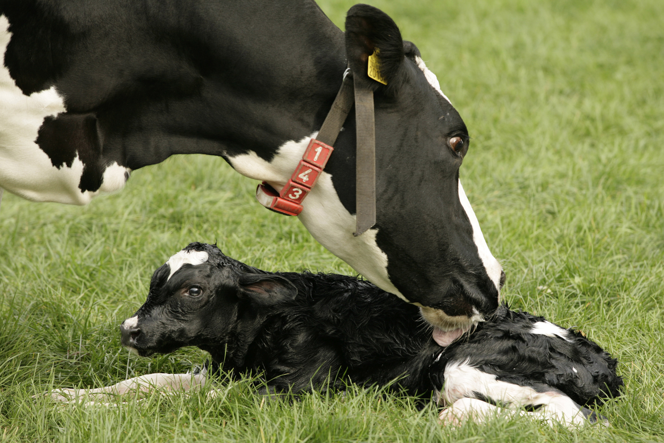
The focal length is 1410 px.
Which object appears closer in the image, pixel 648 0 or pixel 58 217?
pixel 58 217

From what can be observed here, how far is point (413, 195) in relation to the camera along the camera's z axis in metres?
5.68

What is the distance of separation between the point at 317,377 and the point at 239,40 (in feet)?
7.11

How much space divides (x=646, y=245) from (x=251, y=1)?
575 centimetres

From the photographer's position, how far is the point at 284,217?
436 inches

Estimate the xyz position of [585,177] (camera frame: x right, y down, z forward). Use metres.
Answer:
(2.27, -0.40, 12.58)

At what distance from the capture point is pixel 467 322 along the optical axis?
639 cm

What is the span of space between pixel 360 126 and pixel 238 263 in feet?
7.09

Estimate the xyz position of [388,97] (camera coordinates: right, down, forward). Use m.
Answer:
(0.22, -0.48, 5.41)

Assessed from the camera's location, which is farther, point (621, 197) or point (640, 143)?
point (640, 143)

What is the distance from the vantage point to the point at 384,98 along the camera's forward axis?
5.42 meters

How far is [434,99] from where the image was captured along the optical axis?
560 centimetres

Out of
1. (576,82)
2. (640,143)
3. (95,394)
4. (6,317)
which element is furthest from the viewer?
(576,82)

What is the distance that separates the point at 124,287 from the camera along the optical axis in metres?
9.30

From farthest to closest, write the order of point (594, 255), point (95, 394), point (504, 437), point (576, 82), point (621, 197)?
point (576, 82), point (621, 197), point (594, 255), point (95, 394), point (504, 437)

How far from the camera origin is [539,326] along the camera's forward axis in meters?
7.07

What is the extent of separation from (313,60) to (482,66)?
1252 centimetres

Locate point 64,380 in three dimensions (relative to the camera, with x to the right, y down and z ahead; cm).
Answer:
(-141, 84, 743)

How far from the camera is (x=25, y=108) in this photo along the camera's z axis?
18.2 feet

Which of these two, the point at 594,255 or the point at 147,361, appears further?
the point at 594,255

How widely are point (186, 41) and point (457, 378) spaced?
212 centimetres

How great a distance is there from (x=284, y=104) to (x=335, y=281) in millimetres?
2273

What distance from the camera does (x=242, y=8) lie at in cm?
552
